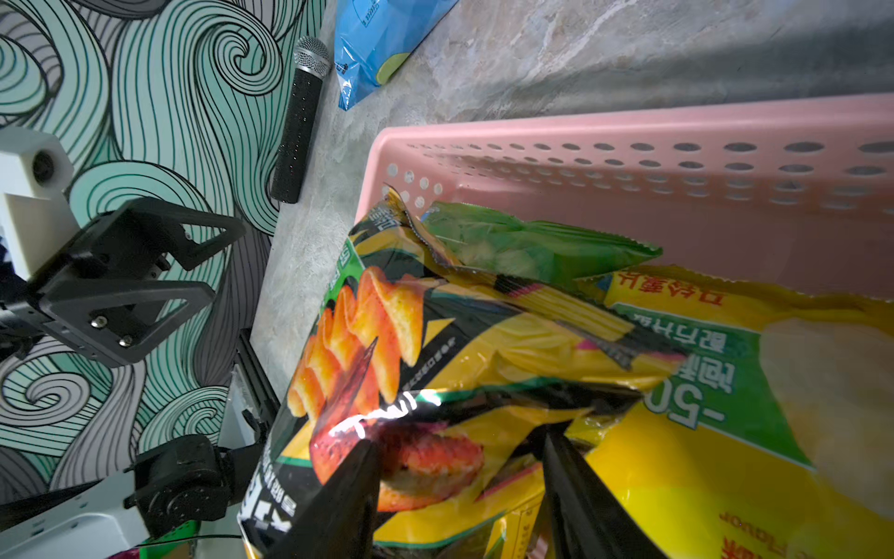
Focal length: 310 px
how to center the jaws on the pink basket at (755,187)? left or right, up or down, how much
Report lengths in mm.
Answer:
120 right; 61 up
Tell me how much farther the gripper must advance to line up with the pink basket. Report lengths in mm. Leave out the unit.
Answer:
66
